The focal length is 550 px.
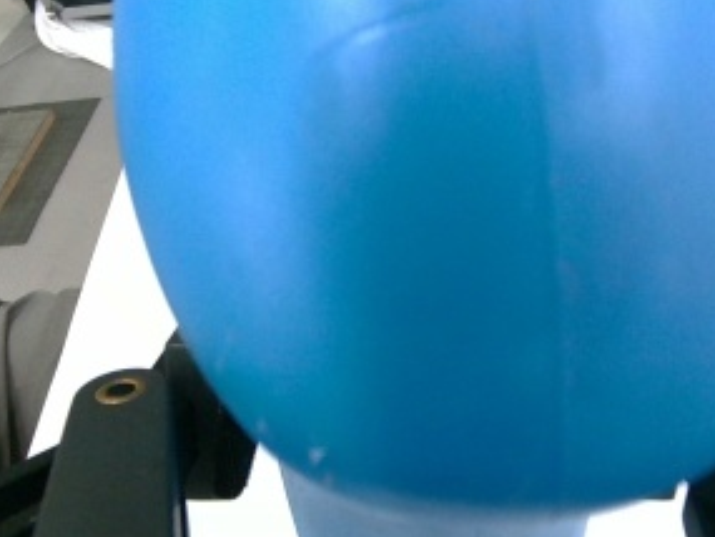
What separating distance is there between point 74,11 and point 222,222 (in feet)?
7.370

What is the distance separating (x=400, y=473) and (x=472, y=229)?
2.7cm

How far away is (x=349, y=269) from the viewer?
1.96 inches

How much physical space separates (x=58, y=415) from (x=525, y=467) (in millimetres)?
197

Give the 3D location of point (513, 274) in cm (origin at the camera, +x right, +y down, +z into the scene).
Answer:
(1.4, 0.1, 4.9)

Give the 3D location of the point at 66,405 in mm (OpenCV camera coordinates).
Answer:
(-109, 51, 204)

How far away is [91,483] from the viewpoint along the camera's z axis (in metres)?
0.059

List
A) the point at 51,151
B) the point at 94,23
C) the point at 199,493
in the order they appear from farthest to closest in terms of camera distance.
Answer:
the point at 94,23
the point at 51,151
the point at 199,493

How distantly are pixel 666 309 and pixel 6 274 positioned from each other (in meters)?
1.391

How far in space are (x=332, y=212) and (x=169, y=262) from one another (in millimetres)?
22

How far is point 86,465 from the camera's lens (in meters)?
0.062

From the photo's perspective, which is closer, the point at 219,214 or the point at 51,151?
the point at 219,214

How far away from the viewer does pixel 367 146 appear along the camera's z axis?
4.7cm

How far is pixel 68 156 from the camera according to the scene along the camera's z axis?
1456 mm

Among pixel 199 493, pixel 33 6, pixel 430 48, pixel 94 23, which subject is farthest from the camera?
pixel 33 6

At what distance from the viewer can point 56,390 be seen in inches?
8.23

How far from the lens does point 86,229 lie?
125.9cm

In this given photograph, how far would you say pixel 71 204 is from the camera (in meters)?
1.324

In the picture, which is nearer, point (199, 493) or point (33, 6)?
point (199, 493)

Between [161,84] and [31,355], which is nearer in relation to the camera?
[161,84]

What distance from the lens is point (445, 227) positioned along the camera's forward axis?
4.8cm

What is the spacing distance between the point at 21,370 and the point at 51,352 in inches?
0.79

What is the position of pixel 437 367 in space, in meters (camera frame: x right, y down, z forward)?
(0.008, 0.009, 0.052)
